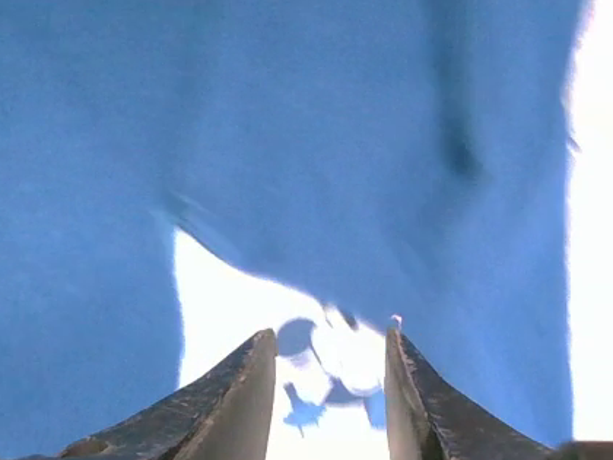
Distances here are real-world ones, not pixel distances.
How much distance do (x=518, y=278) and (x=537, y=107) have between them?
0.288ft

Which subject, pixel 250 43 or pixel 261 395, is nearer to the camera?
pixel 261 395

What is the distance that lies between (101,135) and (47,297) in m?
0.07

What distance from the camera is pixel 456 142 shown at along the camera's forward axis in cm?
27.4

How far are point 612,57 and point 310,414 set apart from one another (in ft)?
0.79

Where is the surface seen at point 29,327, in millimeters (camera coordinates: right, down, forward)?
(-118, 42, 251)

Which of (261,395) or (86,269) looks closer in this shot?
(261,395)

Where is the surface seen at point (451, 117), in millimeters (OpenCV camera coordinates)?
(69, -53, 272)

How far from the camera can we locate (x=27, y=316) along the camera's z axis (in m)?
0.25

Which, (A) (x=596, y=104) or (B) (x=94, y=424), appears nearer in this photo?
(B) (x=94, y=424)

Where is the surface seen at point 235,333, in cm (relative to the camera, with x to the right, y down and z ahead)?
(-3.2, 4.8, 26.4)

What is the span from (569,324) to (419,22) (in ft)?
0.58

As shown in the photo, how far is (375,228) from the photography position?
0.27 meters

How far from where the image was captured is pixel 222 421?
9.2cm

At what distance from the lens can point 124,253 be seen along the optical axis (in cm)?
25.8

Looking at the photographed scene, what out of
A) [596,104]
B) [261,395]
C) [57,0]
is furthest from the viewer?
[596,104]

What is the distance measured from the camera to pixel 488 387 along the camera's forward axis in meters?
0.29

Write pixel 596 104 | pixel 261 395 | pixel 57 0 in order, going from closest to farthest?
1. pixel 261 395
2. pixel 57 0
3. pixel 596 104

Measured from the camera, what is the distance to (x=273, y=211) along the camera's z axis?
265 mm

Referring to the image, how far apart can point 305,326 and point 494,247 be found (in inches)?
4.12

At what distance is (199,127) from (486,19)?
5.82 inches

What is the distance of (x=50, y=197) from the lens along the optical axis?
0.826ft

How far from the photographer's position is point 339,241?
0.27 meters
